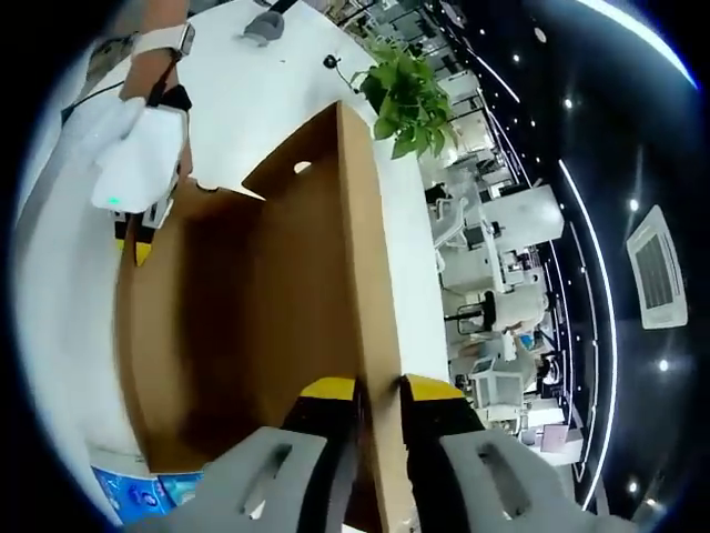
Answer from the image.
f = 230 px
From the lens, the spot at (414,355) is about 2.1 feet away.
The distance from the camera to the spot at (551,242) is 13.2 feet.
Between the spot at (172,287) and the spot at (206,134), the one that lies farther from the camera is the spot at (206,134).
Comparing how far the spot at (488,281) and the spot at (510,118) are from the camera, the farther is the spot at (510,118).
